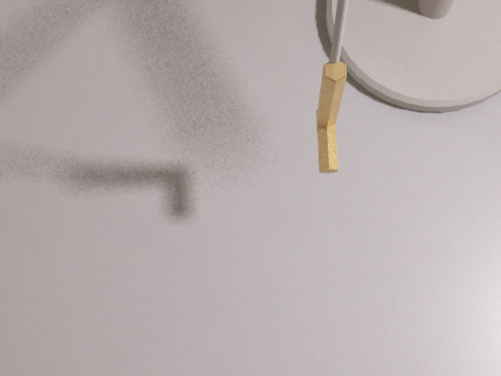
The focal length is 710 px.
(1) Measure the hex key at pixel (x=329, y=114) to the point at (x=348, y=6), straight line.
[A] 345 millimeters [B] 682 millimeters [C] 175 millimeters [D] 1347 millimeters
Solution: [C]
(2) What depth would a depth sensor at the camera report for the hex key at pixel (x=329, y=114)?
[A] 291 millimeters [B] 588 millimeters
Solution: [A]
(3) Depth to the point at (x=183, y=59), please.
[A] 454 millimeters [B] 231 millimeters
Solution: [A]
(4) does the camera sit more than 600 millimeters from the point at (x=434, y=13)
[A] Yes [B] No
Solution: [B]
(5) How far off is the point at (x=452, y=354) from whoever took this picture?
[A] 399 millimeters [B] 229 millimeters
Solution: [A]
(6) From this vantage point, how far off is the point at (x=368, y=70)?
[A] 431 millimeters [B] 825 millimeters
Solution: [A]
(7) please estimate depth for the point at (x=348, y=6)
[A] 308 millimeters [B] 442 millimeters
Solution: [B]
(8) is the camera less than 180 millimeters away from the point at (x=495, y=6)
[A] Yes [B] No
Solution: [B]
